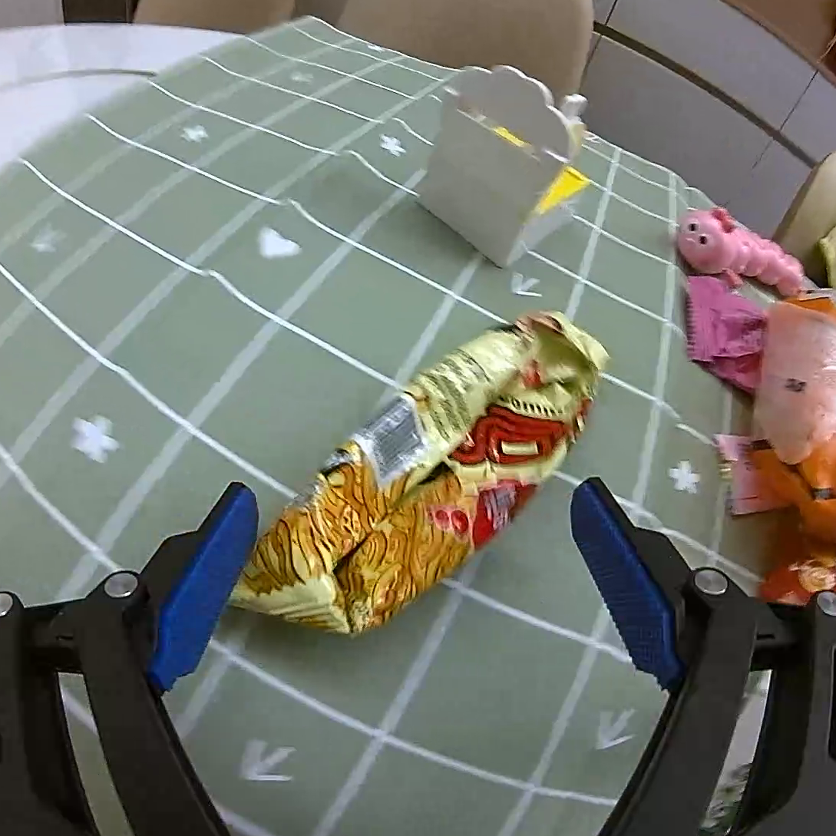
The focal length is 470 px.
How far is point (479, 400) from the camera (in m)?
0.131
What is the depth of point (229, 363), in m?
0.147
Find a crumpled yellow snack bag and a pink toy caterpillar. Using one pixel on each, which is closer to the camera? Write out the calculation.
Crumpled yellow snack bag: at (418, 478), depth ~ 11.8 cm
Pink toy caterpillar: at (740, 248), depth ~ 23.3 cm
Comparison: 11.8 < 23.3
Closer: crumpled yellow snack bag
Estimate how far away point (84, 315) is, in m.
0.143
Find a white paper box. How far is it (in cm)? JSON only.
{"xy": [494, 171], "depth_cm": 17.4}
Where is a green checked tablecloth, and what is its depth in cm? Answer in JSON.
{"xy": [110, 309], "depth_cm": 14.7}
